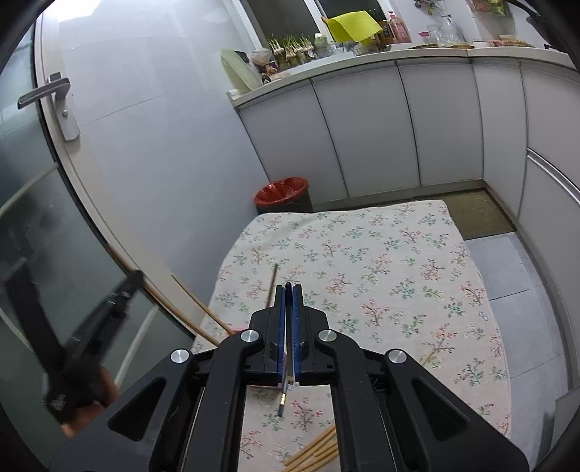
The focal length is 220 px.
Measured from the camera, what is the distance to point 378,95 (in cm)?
78.1

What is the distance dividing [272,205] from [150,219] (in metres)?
0.511

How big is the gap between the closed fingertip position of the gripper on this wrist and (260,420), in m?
0.303

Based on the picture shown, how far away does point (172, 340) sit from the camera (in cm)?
42.7

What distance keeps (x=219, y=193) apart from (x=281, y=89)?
56.3 cm

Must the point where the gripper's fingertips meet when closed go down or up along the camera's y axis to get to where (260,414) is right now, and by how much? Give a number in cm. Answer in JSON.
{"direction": "down", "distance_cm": 25.7}

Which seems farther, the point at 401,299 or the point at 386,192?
the point at 386,192

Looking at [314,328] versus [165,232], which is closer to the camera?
[314,328]

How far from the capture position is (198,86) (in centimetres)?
72.4

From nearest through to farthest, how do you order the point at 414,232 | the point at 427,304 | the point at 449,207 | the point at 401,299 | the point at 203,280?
1. the point at 427,304
2. the point at 401,299
3. the point at 414,232
4. the point at 203,280
5. the point at 449,207

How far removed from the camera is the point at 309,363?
0.229 ft

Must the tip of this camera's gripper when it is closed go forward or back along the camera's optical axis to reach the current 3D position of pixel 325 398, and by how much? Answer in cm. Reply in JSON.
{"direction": "forward", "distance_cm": 14.9}

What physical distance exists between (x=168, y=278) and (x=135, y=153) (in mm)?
370

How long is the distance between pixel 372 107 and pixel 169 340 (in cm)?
111.3

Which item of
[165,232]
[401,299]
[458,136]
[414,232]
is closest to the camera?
[401,299]

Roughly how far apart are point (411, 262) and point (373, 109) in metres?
0.756

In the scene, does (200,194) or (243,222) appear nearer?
(200,194)

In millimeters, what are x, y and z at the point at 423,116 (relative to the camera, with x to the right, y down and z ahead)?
(607, -550, 771)

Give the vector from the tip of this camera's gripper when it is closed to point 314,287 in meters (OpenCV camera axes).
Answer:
(0.051, 0.072, 0.343)

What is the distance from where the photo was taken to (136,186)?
49.8 cm

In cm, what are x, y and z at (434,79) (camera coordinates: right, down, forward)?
(63.3, -69.4, 64.0)

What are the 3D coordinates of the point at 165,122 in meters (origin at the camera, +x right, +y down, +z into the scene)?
(-0.413, -0.378, 0.584)

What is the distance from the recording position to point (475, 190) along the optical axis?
2.947 feet

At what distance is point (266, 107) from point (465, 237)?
1082 mm

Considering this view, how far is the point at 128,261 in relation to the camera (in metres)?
0.350

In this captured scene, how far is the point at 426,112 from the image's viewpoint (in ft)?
2.477

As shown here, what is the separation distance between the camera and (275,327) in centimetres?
8.6
